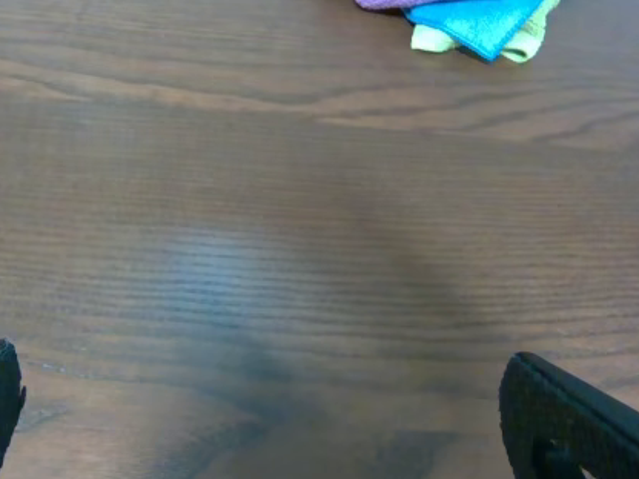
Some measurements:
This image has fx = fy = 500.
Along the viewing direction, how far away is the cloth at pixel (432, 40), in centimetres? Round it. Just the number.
36
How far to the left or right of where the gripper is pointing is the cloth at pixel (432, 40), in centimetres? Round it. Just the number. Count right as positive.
12
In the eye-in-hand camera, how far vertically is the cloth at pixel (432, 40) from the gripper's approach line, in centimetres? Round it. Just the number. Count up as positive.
3
